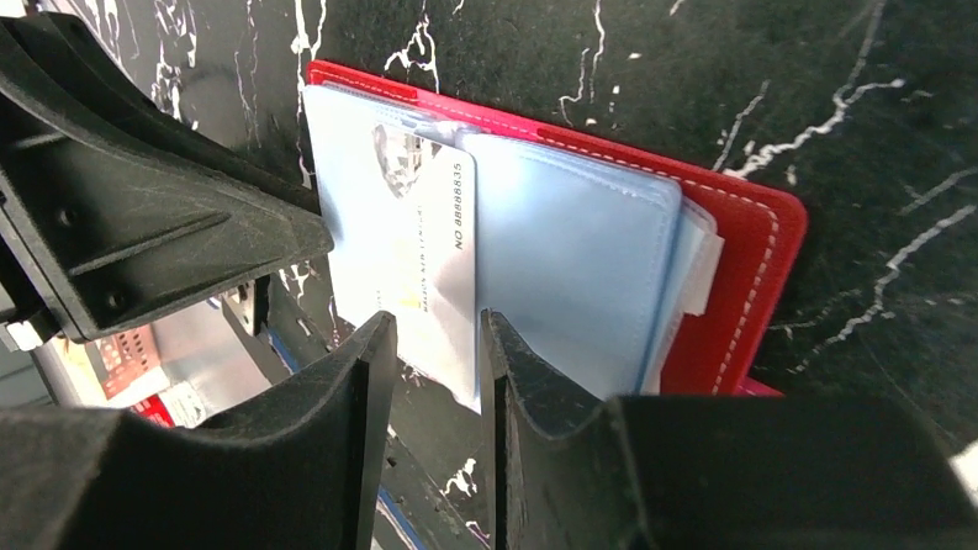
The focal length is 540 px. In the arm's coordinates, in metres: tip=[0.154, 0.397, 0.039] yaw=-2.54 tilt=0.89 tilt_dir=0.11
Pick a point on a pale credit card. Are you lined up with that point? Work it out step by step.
Pale credit card: at (432, 243)
Going straight down, the gripper lands at: (467, 305)
Error right in the picture ≈ -0.014 m
Error up in the picture ≈ 0.015 m
Picture right, in the arm's axes = (cos(yaw), sin(yaw)) = (cos(-2.54), sin(-2.54)) = (-0.824, -0.566)
Picture up, in the arm's axes = (-sin(yaw), cos(yaw)) = (0.566, -0.824)
Move = error right · picture right + error up · picture up = -0.014 · (-0.824, -0.566) + 0.015 · (0.566, -0.824) = (0.020, -0.004) m
Target = tip + move = (0.154, 0.397) + (0.020, -0.004) = (0.174, 0.393) m
Distance to move = √(0.020² + (-0.004)²) = 0.02040 m
Lined up (within 0.02 m)? 0.02040 ≥ 0.02, so no
